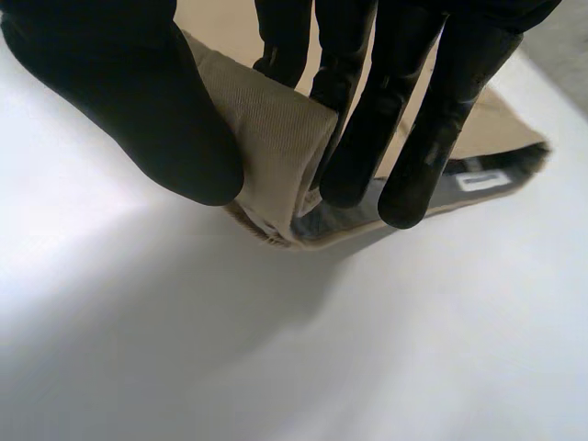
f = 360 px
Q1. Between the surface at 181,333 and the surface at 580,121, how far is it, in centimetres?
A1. 63.6 cm

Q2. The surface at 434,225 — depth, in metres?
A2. 0.344 m

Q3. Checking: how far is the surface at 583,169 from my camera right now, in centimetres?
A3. 47.2 cm

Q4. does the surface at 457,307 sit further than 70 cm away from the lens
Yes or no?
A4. No

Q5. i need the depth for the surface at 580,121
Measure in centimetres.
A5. 54.3 cm

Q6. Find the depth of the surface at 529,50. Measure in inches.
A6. 22.6 in

